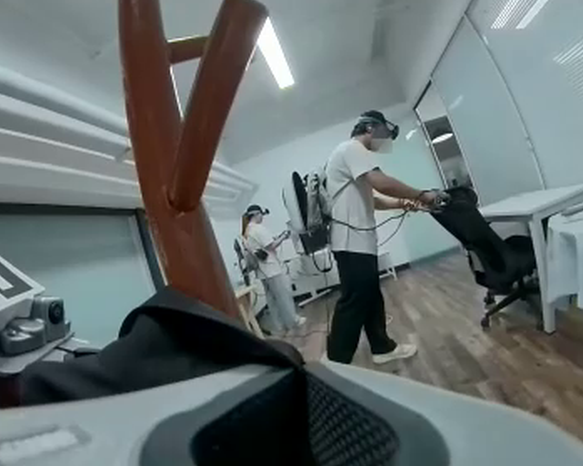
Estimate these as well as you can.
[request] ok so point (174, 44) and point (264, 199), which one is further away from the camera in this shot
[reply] point (264, 199)
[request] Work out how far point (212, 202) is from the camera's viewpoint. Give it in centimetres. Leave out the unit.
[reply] 356
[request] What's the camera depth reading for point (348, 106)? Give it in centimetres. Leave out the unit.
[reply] 384
